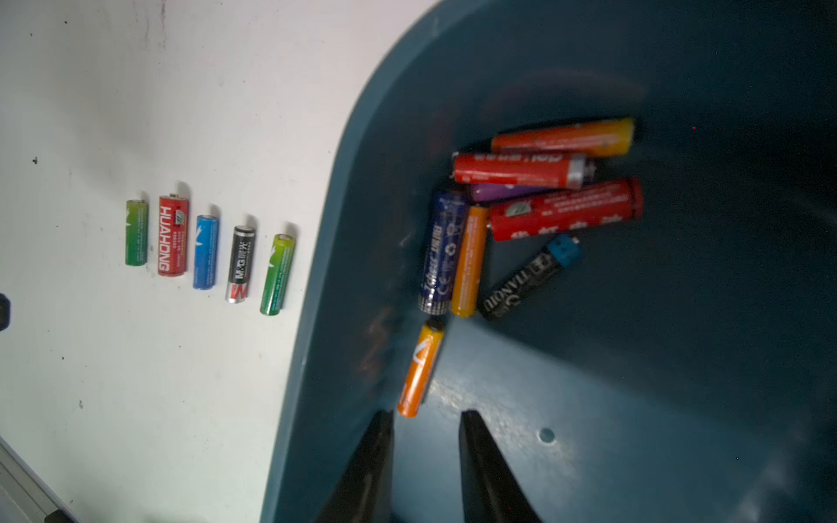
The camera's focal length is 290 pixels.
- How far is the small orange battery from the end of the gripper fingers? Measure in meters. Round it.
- It's 0.04 meters.
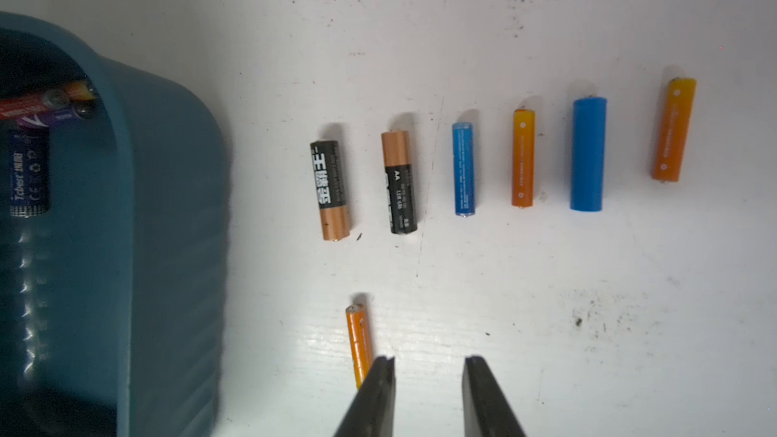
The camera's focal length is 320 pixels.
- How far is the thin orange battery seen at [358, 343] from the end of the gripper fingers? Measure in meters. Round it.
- It's 0.09 meters.
